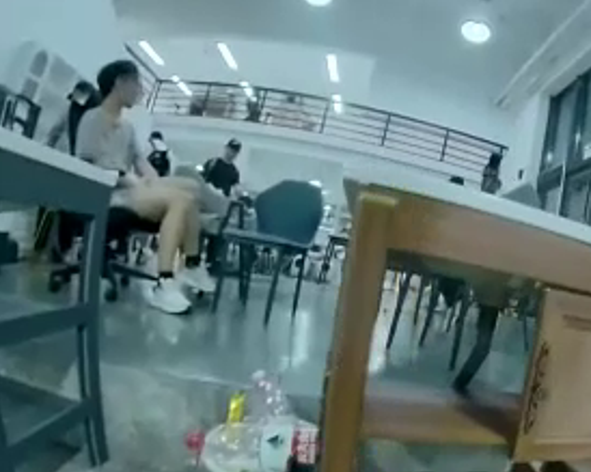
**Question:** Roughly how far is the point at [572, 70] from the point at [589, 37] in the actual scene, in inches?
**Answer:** 25.6 in

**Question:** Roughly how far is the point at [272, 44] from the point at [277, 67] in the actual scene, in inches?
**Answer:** 19.3 in

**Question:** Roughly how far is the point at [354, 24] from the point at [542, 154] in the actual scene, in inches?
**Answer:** 168.2 in

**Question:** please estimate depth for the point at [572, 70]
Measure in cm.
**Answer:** 399.2 cm

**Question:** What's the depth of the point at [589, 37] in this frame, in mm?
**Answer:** 3469 mm

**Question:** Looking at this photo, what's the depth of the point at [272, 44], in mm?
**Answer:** 6413 mm

